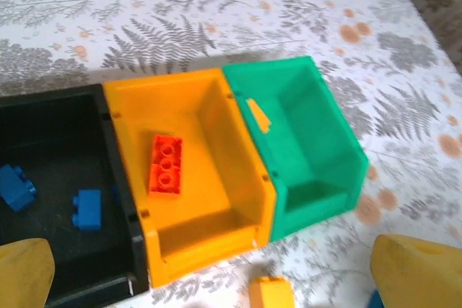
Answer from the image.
Input: Want the black bin at pixel (30, 133) farther from the image centre? Push it from which side, left or right?
Output: right
Input: Does hugging the left side of the frame give less or more clearance from the black bin at pixel (30, 133) than hugging the right side?
Output: less
